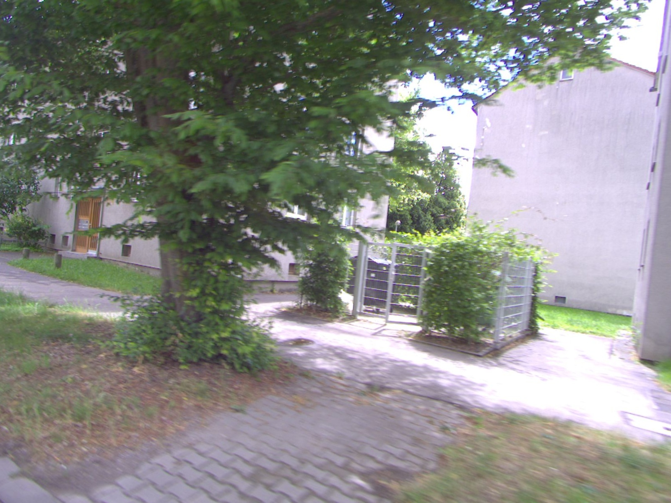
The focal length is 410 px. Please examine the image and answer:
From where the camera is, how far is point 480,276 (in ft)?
26.4

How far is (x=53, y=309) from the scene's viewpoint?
5991 mm

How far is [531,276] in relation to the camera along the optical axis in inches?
407

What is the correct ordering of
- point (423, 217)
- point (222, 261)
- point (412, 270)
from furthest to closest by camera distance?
point (423, 217), point (412, 270), point (222, 261)

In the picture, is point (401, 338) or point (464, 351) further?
point (401, 338)

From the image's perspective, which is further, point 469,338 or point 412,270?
point 412,270

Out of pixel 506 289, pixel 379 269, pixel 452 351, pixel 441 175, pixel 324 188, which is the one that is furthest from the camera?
pixel 379 269

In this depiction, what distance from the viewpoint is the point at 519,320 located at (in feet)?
31.3

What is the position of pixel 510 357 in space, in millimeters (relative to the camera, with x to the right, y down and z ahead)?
(3002, 1755, 7231)

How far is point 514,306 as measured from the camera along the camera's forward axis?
8.96m

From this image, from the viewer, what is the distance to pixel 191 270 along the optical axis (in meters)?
4.14

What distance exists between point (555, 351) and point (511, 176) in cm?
531

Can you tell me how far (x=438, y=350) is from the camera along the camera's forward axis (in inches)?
275

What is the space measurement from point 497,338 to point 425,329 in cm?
136

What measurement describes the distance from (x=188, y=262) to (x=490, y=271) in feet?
19.0

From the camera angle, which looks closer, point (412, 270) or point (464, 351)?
point (464, 351)

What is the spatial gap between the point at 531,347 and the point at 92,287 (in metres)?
9.80

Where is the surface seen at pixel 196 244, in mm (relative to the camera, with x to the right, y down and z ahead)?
(-1391, -65, 4089)

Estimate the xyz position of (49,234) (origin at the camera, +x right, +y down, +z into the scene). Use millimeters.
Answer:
(-11480, -678, 16078)

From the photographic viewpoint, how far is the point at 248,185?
3264 millimetres

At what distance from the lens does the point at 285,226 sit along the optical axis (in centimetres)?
449

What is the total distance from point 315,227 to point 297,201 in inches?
16.2

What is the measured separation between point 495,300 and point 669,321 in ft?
11.2
